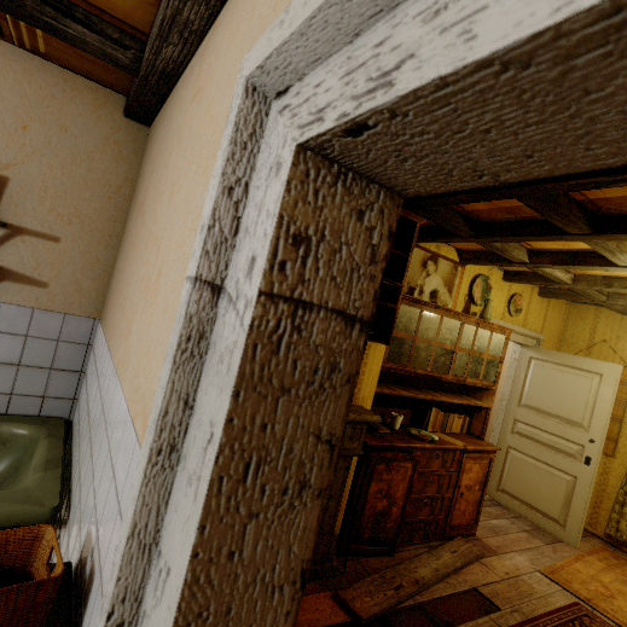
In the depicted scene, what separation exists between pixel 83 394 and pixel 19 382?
1.42 ft

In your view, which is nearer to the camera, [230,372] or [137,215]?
[230,372]

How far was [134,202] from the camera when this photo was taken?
2299mm

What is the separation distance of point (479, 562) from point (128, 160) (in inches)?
176

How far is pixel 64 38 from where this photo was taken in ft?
5.54

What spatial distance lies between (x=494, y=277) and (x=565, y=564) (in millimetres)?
3063

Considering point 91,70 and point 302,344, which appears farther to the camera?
point 91,70

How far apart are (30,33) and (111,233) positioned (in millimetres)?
1115

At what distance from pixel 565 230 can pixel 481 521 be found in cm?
355

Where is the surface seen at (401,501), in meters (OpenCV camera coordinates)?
(0.75, 1.60, 3.40)

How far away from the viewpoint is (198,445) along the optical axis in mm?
618

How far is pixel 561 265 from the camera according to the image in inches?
137

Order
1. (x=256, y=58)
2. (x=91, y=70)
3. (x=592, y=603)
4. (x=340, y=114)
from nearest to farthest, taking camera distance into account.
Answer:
(x=340, y=114), (x=256, y=58), (x=91, y=70), (x=592, y=603)

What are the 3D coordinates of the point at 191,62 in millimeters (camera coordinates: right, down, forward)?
(-523, -1076, 1594)

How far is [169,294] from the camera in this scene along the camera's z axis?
40.4 inches

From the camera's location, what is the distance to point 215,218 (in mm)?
652

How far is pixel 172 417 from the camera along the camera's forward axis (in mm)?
663

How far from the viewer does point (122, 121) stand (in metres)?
2.44

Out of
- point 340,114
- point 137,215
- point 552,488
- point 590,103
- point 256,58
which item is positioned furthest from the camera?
point 552,488

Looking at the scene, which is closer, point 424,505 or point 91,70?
point 91,70

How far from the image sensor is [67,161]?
91.2 inches

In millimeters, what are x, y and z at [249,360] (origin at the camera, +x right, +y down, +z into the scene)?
(-94, 67, 562)

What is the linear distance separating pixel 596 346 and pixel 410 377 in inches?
123
